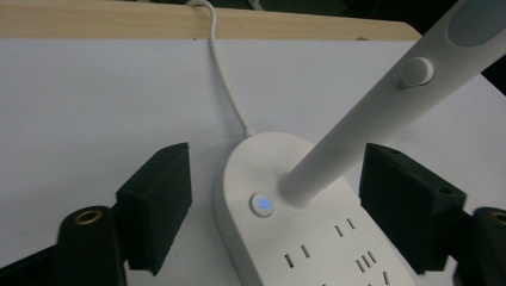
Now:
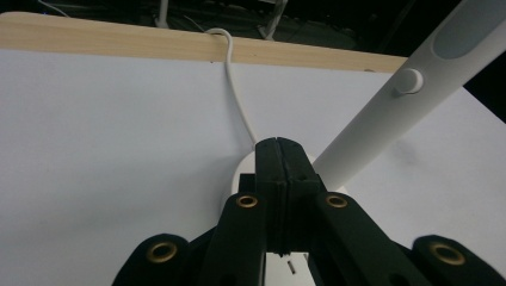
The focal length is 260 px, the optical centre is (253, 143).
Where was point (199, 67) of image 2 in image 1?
[181, 46]
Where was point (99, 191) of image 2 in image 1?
[82, 193]
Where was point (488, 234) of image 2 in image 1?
[478, 203]
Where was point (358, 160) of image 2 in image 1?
[357, 153]
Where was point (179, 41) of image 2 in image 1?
[157, 16]
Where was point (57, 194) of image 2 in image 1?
[36, 201]
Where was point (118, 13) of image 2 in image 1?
out of view
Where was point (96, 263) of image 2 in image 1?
hidden
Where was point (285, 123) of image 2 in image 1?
[277, 103]
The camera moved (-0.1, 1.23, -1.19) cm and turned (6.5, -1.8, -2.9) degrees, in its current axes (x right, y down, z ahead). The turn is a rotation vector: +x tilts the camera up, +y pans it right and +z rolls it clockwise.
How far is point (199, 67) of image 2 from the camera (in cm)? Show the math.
Match in image 1: (181, 46)
Lens distortion: small
With the camera's turn undone = (181, 46) rotated by (-6.5, 1.8, 2.9) degrees = (196, 76)
Parallax in y = 76 - 67 = 9 px, too small to triangulate
Estimated depth ≈ 28.5 cm
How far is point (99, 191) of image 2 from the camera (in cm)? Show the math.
Match in image 1: (82, 193)
Lens distortion: small
With the camera's turn undone = (82, 193) rotated by (-6.5, 1.8, 2.9) degrees = (86, 214)
Parallax in y = 214 - 191 = 23 px
Pixels from centre = 214 - 143 = 71 px
Depth = (focal length * move down - pixels from centre * move ahead) / parallax = (260 * 1.23 - 71 * (-1.19)) / 23 = (319.8 - (-84.49)) / 23 = 404.29 / 23 = 17.6 cm
